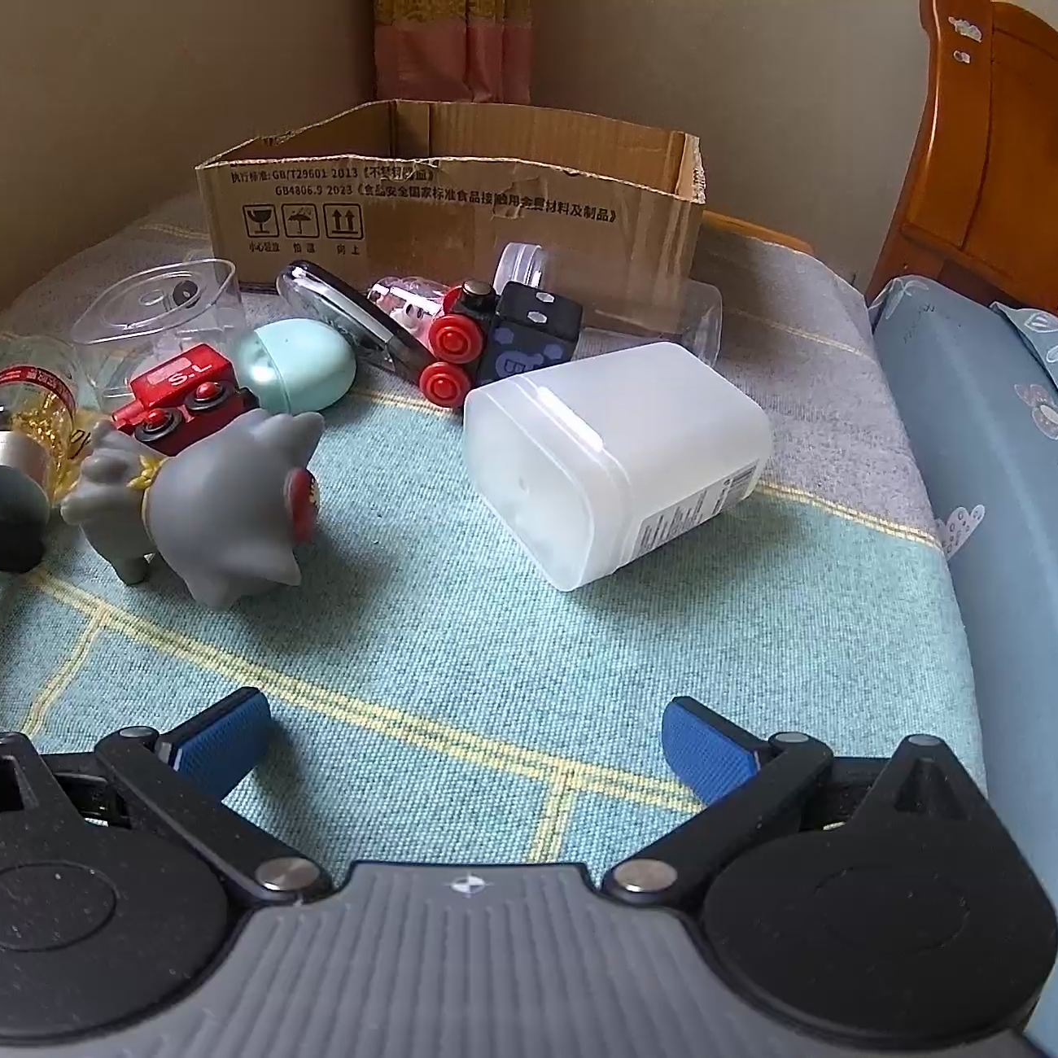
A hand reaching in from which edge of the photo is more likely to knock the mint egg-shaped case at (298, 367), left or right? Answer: left
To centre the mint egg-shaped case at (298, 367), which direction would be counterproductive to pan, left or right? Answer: right
